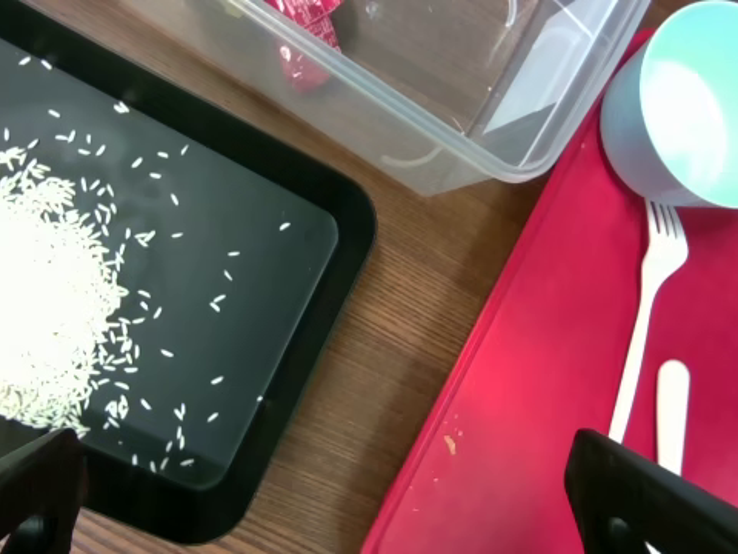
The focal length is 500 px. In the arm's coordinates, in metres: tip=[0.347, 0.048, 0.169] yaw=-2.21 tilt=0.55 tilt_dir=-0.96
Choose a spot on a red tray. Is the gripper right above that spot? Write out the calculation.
Red tray: at (477, 500)
Spot straight below the gripper: (264, 359)
Offset right in the picture ~ 0.126 m
Offset up in the picture ~ -0.084 m
Picture right, in the arm's axes = (cos(yaw), sin(yaw)) = (cos(-2.21), sin(-2.21)) = (-0.597, -0.803)
Picture up, in the arm's axes = (-sin(yaw), cos(yaw)) = (0.803, -0.597)
Move = offset right * picture right + offset up * picture up = 0.126 * (-0.597, -0.803) + (-0.084) * (0.803, -0.597) = (-0.143, -0.051) m
New position = tip + move = (0.347, 0.048) + (-0.143, -0.051) = (0.204, -0.003) m
Length of the move = sqrt((-0.143)**2 + (-0.051)**2) = 0.152 m
Lined up (within 0.02 m)? 0.152 >= 0.02, so no
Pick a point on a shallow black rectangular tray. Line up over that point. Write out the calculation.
Shallow black rectangular tray: at (186, 510)
Spot straight below the gripper: (264, 359)
Offset right in the picture ~ -0.038 m
Offset up in the picture ~ -0.073 m
Picture right, in the arm's axes = (cos(yaw), sin(yaw)) = (cos(-2.21), sin(-2.21)) = (-0.597, -0.803)
Picture up, in the arm's axes = (-sin(yaw), cos(yaw)) = (0.803, -0.597)
Move = offset right * picture right + offset up * picture up = -0.038 * (-0.597, -0.803) + (-0.073) * (0.803, -0.597) = (-0.036, 0.074) m
New position = tip + move = (0.347, 0.048) + (-0.036, 0.074) = (0.311, 0.122) m
Length of the move = sqrt((-0.036)**2 + 0.074**2) = 0.082 m
Lined up already (within 0.02 m)? 0.082 >= 0.02, so no
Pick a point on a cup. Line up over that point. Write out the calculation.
Cup: at (709, 113)
Spot straight below the gripper: (264, 359)
Offset right in the picture ~ 0.290 m
Offset up in the picture ~ 0.160 m
Picture right, in the arm's axes = (cos(yaw), sin(yaw)) = (cos(-2.21), sin(-2.21)) = (-0.597, -0.803)
Picture up, in the arm's axes = (-sin(yaw), cos(yaw)) = (0.803, -0.597)
Move = offset right * picture right + offset up * picture up = 0.290 * (-0.597, -0.803) + 0.160 * (0.803, -0.597) = (-0.045, -0.328) m
New position = tip + move = (0.347, 0.048) + (-0.045, -0.328) = (0.302, -0.280) m
Length of the move = sqrt((-0.045)**2 + (-0.328)**2) = 0.331 m
Lined up already (within 0.02 m)? 0.331 >= 0.02, so no
